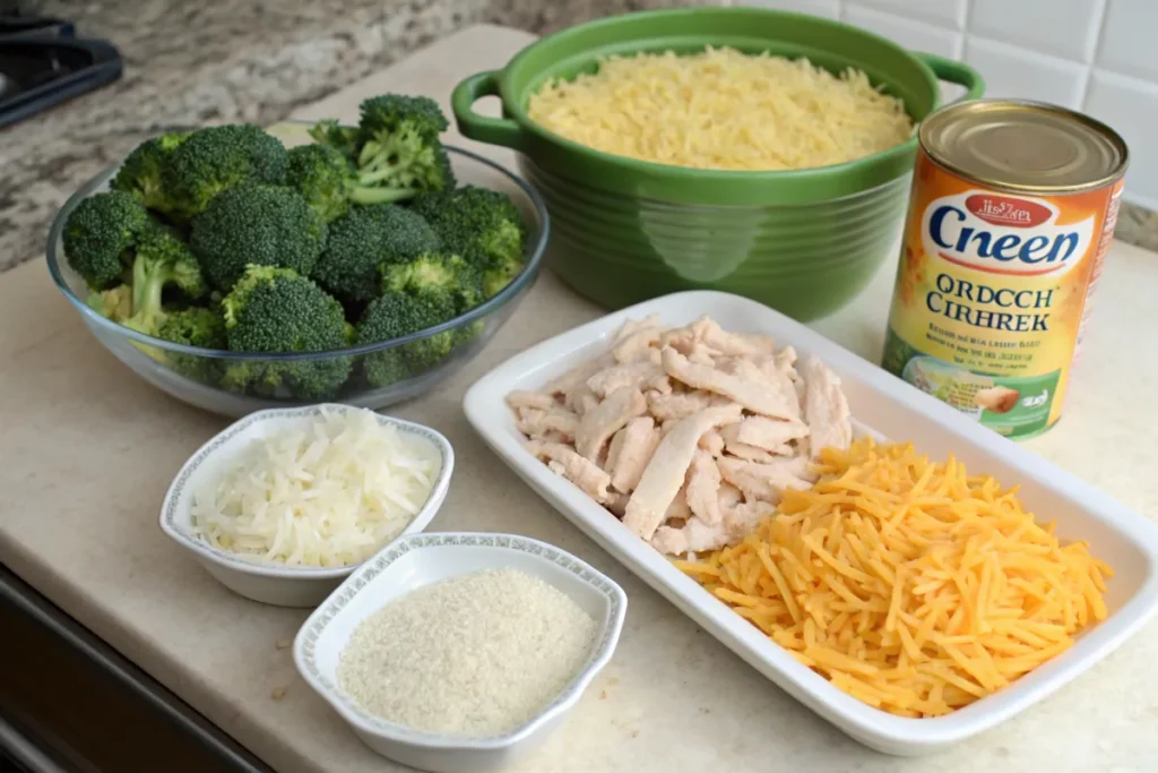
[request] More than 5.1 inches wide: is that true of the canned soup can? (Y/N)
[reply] N
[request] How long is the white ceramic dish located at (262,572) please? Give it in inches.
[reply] 5 inches
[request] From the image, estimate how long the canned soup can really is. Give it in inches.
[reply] 5 inches
